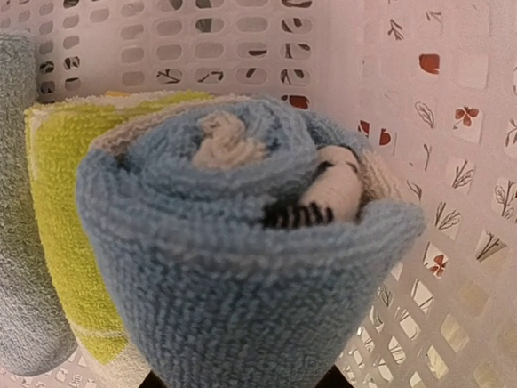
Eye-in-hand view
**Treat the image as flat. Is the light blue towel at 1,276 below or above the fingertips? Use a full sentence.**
The light blue towel at 1,276 appears above the fingertips in the image.

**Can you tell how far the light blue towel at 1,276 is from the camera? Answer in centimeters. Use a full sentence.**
The light blue towel at 1,276 has a depth from the camera of 9.3 cm.

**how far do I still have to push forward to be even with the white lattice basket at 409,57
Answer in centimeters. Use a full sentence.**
The fingertips would draw level with the white lattice basket after a forward move of 0.8 cm.

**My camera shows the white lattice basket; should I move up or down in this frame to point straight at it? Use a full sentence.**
In my own camera frame, to point at the white lattice basket I have to go up.

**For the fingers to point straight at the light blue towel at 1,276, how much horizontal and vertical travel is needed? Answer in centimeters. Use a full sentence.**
To point right at the light blue towel at 1,276, I need to shift 9.8 cm left and 1.4 cm up.

